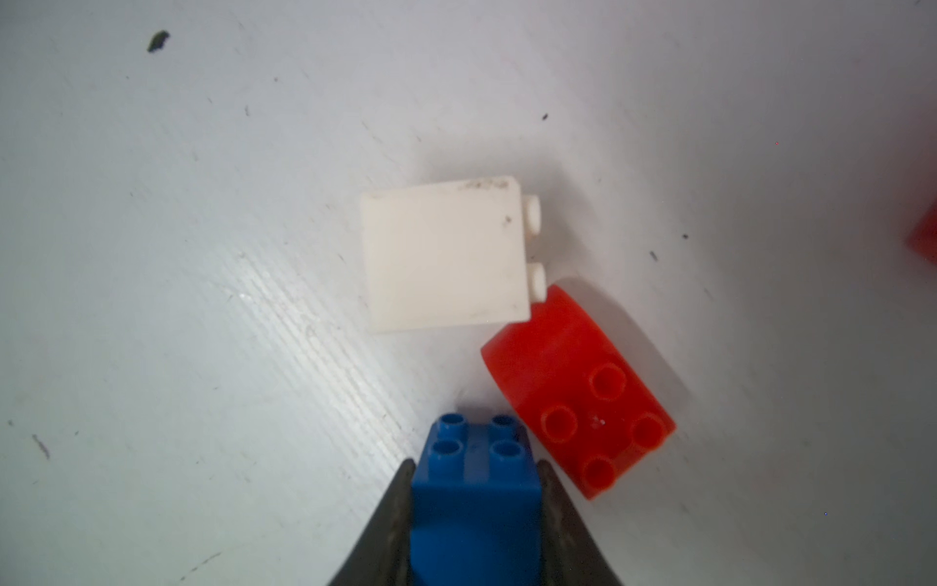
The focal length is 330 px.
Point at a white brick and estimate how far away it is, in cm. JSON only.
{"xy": [443, 254], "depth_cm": 8.1}
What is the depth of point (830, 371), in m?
0.106
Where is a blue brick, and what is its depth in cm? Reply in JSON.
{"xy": [474, 502], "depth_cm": 7.4}
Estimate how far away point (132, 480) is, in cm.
11.5
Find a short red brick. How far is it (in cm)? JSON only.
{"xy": [577, 391], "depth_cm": 9.0}
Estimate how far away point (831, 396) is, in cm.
10.7
